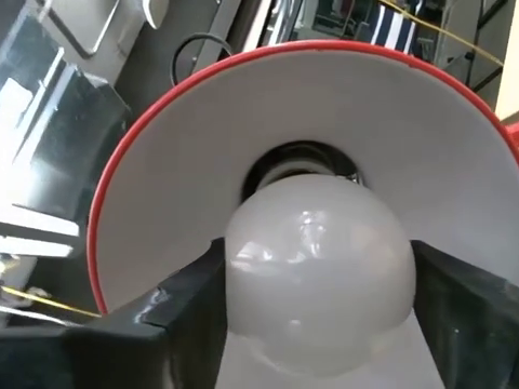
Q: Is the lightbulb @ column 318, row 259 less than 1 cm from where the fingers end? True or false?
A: False.
